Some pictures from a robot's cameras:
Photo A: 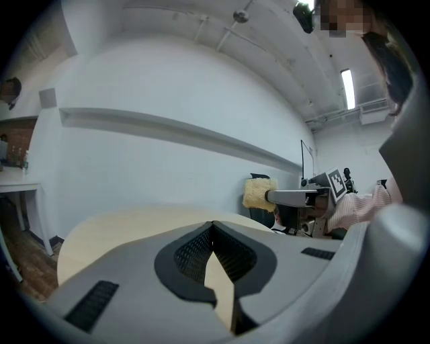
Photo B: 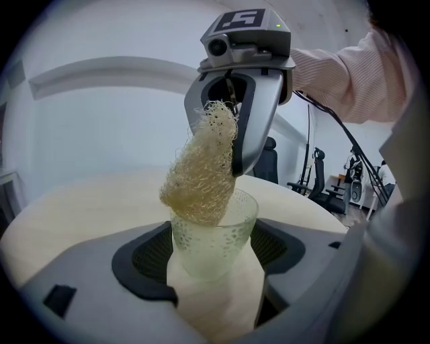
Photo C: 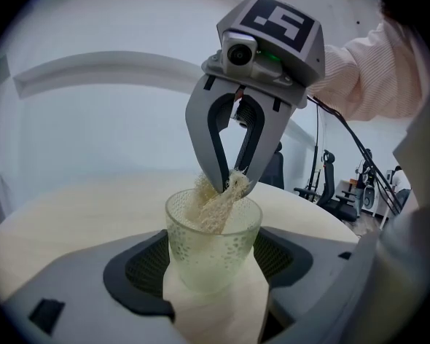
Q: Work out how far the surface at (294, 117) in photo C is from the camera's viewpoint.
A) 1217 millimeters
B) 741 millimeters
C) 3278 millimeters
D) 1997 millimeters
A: A
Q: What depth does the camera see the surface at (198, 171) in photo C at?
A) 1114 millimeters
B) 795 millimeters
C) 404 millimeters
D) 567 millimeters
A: B
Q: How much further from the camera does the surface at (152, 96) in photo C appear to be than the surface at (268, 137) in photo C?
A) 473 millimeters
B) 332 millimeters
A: A
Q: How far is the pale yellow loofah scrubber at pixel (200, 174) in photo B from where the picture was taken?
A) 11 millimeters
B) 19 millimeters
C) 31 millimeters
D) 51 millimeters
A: D
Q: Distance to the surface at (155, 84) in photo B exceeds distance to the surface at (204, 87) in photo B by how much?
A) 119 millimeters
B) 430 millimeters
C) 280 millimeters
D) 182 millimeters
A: B
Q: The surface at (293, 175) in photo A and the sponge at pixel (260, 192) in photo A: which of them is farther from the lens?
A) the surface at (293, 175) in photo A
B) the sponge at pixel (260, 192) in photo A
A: A
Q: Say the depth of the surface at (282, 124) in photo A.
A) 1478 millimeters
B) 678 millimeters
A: A
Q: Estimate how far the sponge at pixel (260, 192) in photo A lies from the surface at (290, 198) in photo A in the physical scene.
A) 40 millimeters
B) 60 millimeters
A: B
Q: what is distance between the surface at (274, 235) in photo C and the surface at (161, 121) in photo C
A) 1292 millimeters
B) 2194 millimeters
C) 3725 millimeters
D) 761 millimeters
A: D
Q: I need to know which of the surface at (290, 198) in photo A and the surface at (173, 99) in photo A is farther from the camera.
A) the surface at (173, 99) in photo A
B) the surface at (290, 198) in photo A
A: A
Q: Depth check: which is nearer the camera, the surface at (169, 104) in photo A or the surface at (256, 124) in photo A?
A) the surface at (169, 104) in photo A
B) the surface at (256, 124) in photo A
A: A
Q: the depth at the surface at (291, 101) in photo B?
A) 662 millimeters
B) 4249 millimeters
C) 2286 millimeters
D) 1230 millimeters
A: D
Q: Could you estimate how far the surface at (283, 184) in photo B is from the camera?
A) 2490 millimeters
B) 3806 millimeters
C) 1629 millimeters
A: C
